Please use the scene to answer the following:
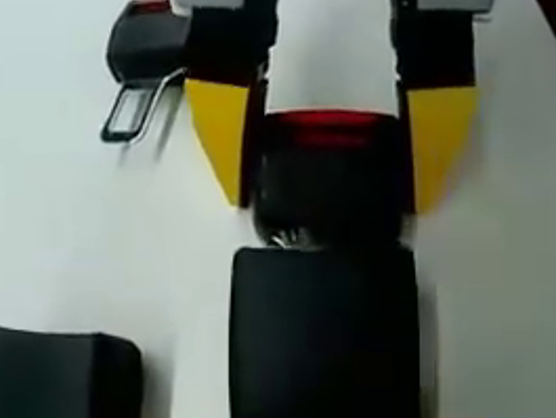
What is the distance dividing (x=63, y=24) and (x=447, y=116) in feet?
0.79

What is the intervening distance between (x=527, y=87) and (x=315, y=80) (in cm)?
10.2

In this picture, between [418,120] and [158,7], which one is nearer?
[418,120]

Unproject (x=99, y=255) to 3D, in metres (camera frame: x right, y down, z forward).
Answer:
(-0.070, 0.018, 0.164)

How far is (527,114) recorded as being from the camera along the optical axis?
0.17 m

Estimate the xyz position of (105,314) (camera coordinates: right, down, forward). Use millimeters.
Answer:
(-64, 38, 152)

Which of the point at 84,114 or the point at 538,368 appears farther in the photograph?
the point at 84,114

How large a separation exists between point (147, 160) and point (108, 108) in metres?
0.04

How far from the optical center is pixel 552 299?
13.6 cm

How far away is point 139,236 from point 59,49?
0.479 ft

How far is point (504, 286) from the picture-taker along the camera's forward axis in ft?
0.46

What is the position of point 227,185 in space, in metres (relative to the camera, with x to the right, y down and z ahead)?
(-0.018, -0.008, 0.158)

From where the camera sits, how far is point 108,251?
164 mm

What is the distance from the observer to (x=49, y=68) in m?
0.22

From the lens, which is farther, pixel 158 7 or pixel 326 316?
pixel 158 7

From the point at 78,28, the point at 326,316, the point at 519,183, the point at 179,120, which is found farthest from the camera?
the point at 78,28

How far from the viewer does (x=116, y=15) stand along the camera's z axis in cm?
23.8

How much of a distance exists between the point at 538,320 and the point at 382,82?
119 millimetres

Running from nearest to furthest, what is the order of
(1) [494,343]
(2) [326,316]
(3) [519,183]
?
(2) [326,316], (1) [494,343], (3) [519,183]

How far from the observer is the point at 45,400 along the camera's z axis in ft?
0.36

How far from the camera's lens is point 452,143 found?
13.6 centimetres

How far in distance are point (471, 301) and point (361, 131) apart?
6.9 centimetres

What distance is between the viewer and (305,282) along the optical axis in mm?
116
